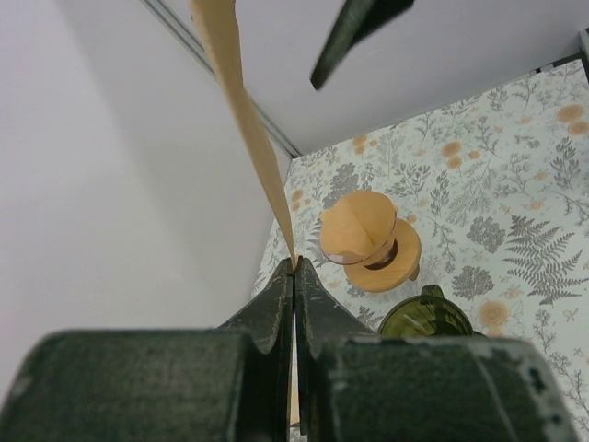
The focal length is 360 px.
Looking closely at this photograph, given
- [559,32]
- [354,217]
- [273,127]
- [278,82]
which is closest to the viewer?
[354,217]

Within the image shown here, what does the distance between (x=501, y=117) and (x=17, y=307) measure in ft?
2.93

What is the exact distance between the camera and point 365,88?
89.8 centimetres

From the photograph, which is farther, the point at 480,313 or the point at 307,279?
the point at 480,313

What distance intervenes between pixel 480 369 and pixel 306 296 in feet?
0.24

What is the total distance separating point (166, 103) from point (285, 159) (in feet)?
1.31

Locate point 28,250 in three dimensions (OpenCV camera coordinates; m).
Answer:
(-0.413, 0.044, 0.542)

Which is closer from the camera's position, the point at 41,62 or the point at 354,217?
the point at 354,217

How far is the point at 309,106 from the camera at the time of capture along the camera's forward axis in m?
0.98

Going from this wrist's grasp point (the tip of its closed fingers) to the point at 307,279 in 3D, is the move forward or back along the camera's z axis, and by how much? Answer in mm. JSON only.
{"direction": "back", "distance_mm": 28}

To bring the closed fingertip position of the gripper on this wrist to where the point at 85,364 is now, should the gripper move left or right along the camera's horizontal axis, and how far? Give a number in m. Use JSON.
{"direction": "left", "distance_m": 0.017}

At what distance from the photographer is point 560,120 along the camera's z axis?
2.059 ft

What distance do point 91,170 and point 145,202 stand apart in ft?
0.37

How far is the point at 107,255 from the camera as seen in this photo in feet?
2.08

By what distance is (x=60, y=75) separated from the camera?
626 millimetres

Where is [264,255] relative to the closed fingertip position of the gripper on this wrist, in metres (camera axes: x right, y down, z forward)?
(-0.088, 0.066, 0.774)

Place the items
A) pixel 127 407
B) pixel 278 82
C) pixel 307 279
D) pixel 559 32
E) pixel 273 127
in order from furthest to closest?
pixel 273 127 → pixel 278 82 → pixel 559 32 → pixel 307 279 → pixel 127 407

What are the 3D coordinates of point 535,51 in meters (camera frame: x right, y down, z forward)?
(0.491, -0.357, 0.745)

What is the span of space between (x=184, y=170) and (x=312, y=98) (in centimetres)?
39.2

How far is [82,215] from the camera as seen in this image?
24.13 inches

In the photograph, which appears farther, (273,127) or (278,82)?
(273,127)

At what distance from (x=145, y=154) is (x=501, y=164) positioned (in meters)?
0.68

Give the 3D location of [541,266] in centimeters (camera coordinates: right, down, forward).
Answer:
(35.2, 6.5, 52.0)

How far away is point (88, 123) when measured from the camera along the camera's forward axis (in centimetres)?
65.0

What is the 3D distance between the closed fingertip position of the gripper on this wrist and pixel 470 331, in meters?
0.25

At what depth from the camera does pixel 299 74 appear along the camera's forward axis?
90.1cm

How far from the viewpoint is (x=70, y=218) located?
1.957ft
